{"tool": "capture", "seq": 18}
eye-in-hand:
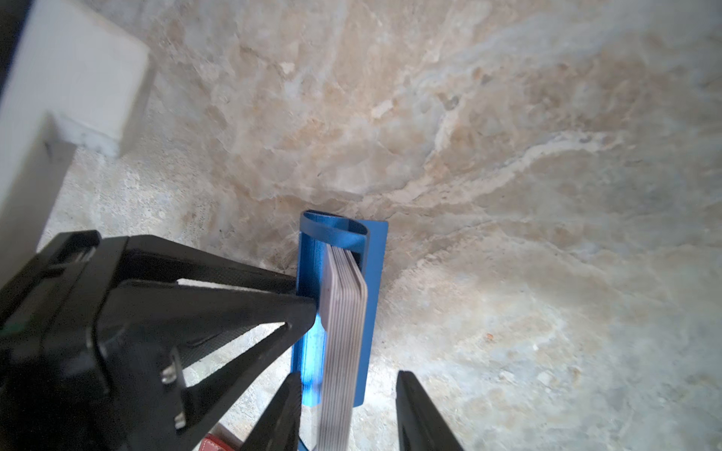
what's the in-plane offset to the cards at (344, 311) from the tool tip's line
0.0 cm to the left, 3.6 cm up
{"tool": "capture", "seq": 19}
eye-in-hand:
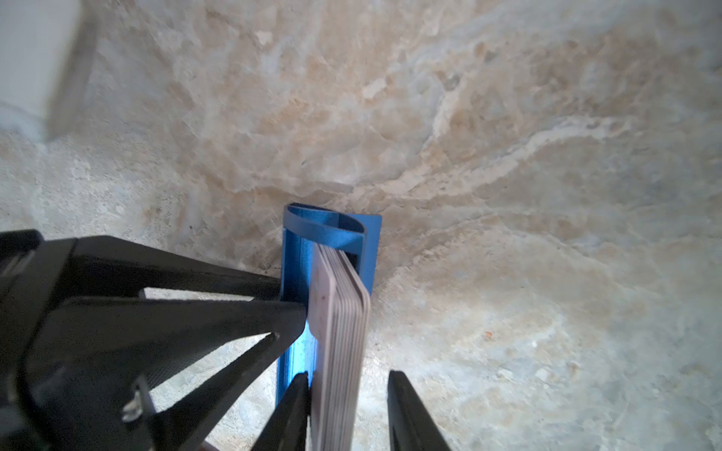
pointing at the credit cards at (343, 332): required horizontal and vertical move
0.0 cm to the left, 3.9 cm up
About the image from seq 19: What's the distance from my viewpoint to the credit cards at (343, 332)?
6.6 cm
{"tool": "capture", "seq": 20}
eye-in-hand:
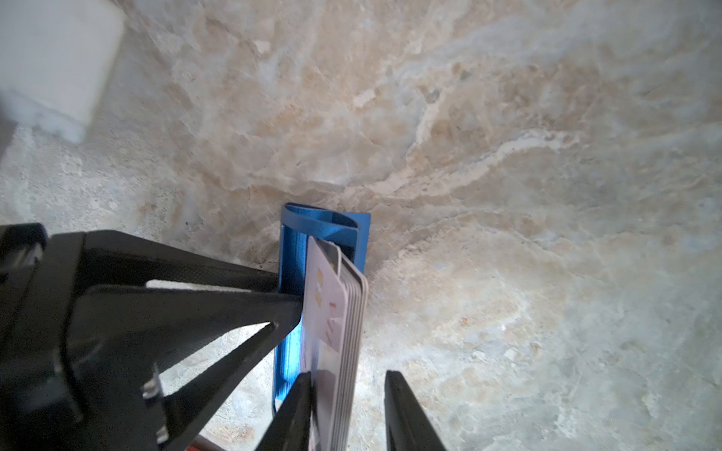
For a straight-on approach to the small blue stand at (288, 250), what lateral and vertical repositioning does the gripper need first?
2.8 cm to the left, 2.8 cm up
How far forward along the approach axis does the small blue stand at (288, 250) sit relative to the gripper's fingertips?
5.0 cm
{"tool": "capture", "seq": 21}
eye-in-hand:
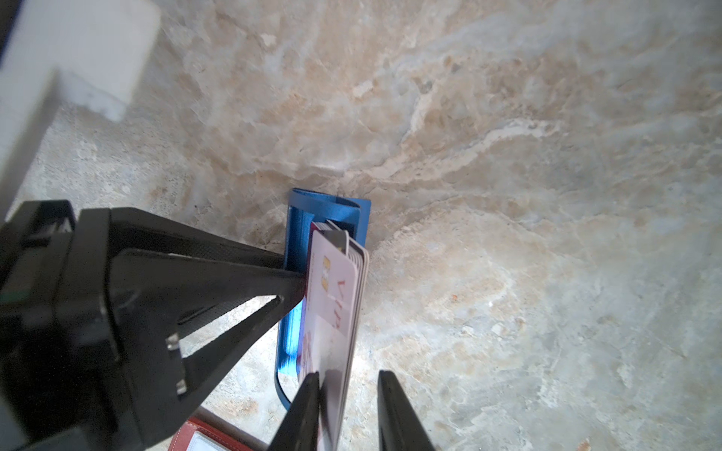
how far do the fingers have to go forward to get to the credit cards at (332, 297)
1.5 cm
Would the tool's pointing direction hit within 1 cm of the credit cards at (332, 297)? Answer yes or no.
No
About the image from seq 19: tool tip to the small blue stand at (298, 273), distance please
5.0 cm
